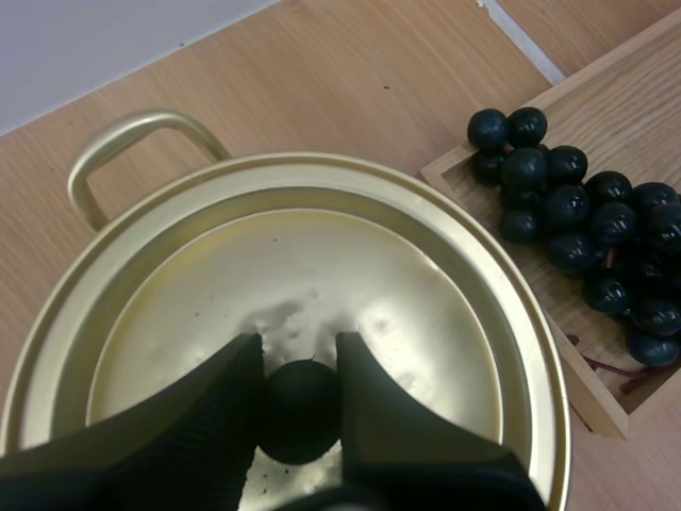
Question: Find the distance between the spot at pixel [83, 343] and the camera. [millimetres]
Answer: 130 millimetres.

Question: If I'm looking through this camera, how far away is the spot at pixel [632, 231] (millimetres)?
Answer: 183 millimetres.

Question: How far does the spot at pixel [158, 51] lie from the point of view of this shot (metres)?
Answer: It's about 0.241 metres away.

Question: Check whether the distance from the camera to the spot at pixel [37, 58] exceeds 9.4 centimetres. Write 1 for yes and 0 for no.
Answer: 1

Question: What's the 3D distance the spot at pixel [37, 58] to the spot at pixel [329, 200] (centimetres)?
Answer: Around 21.1 centimetres, point to point.

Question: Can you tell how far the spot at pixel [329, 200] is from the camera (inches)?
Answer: Approximately 6.0 inches.

